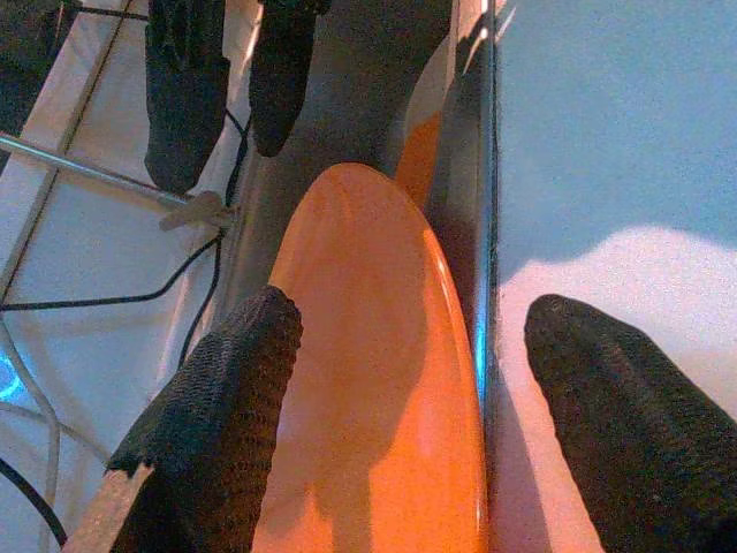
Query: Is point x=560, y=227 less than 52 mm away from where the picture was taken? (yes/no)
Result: no
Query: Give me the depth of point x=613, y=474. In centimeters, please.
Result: Looks like 7.0 cm.
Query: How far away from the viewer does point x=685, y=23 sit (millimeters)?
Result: Somewhere near 120 mm.
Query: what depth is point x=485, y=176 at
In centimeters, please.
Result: The camera is 15.7 cm from point x=485, y=176.
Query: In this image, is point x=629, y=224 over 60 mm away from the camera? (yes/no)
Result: yes
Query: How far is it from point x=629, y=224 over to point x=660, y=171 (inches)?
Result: About 0.6 in, straight-line.
